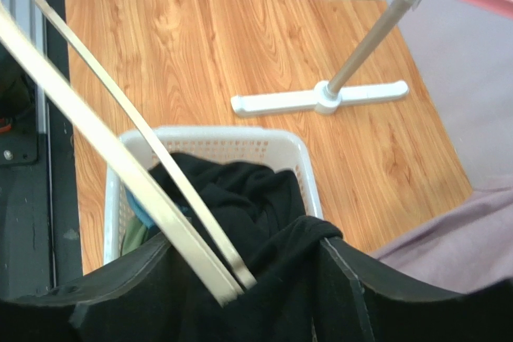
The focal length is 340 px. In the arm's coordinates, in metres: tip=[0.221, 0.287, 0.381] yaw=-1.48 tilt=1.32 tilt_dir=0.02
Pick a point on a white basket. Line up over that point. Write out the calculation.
White basket: pixel (219, 143)
Going straight down, the gripper lands at: (184, 304)
Offset right in the picture ≈ 0.025 m
Offset up in the picture ≈ 0.200 m
Picture right, in the arm's axes = (cos(yaw), sin(yaw)) = (cos(-1.48), sin(-1.48)) = (0.091, -0.996)
Picture up, in the arm's axes = (-sin(yaw), cos(yaw)) = (0.996, 0.091)
Move = offset right * picture right + offset up * picture up = 0.025 * (0.091, -0.996) + 0.200 * (0.996, 0.091) = (0.201, -0.007) m
Target = tip + move = (0.221, 0.287) + (0.201, -0.007) = (0.422, 0.280) m
Distance to move = sqrt(0.201^2 + (-0.007)^2) = 0.201 m
Lined up already (within 0.02 m)? 0.201 >= 0.02, so no
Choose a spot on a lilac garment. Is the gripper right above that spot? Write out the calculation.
Lilac garment: pixel (512, 234)
Going straight down, the gripper lands at: (184, 304)
Offset right in the picture ≈ 0.284 m
Offset up in the picture ≈ 0.043 m
Picture right, in the arm's axes = (cos(yaw), sin(yaw)) = (cos(-1.48), sin(-1.48)) = (0.091, -0.996)
Picture up, in the arm's axes = (-sin(yaw), cos(yaw)) = (0.996, 0.091)
Move = offset right * picture right + offset up * picture up = 0.284 * (0.091, -0.996) + 0.043 * (0.996, 0.091) = (0.069, -0.279) m
Target = tip + move = (0.221, 0.287) + (0.069, -0.279) = (0.290, 0.008) m
Distance to move = sqrt(0.069^2 + (-0.279)^2) = 0.287 m
Lined up (within 0.02 m)? 0.287 >= 0.02, so no
